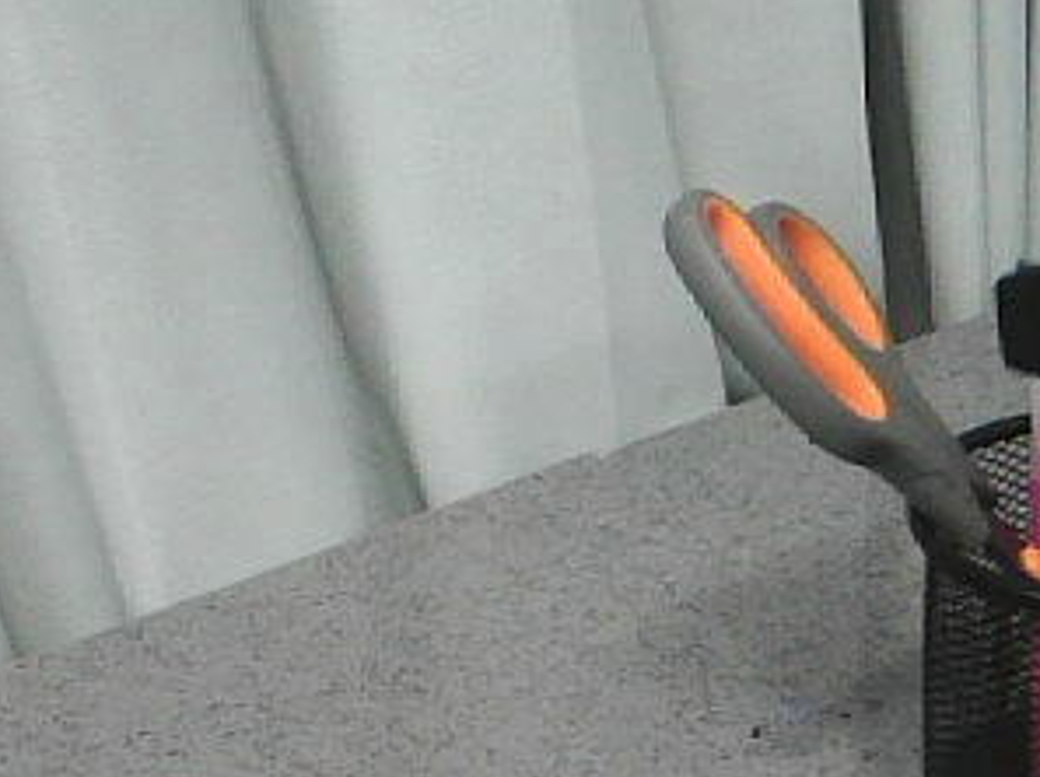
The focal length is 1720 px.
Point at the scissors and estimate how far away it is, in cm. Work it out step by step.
Location: (779, 288)
Edge pixels: (701, 189), (983, 551)
Size in pixels = √((983 − 701)² + (551 − 189)²) = 459 px
Physical size ≈ 10.2 cm
Depth = focal length × physical size ÷ size in pixels = 1720 × 10.2 ÷ 459 = 38.2 cm
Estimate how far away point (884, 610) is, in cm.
53.4
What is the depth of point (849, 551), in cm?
56.5
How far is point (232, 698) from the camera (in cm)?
53.3
